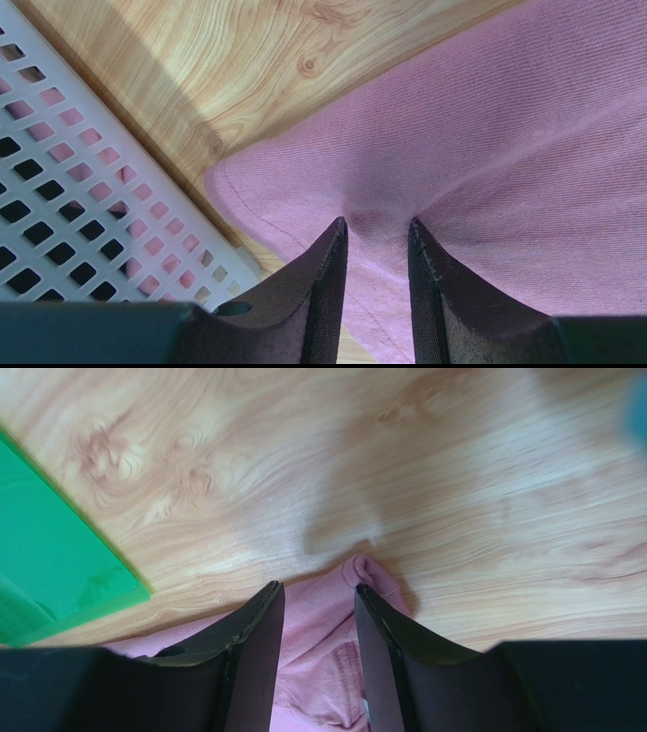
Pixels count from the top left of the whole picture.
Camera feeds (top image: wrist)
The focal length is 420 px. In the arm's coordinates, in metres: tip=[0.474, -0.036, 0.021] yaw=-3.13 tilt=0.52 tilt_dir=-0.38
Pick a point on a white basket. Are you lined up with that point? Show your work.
White basket: pixel (37, 199)
Where the gripper would land: (377, 227)
Gap right in the image ≈ -0.114 m
Gap up in the image ≈ 0.004 m
Image right, in the arm's axes = (cos(yaw), sin(yaw)) = (cos(-3.13), sin(-3.13)) = (-1.000, -0.012)
Image up, in the arm's axes = (-sin(yaw), cos(yaw)) = (0.012, -1.000)
Move = gap right × image right + gap up × image up = -0.114 × (-1.000, -0.012) + 0.004 × (0.012, -1.000) = (0.114, -0.003) m
Goal = tip + move = (0.474, -0.036) + (0.114, -0.003) = (0.588, -0.039) m
Distance to move = √(0.114² + (-0.003)²) = 0.114 m
Lined up (within 0.02 m)? 0.114 ≥ 0.02, so no
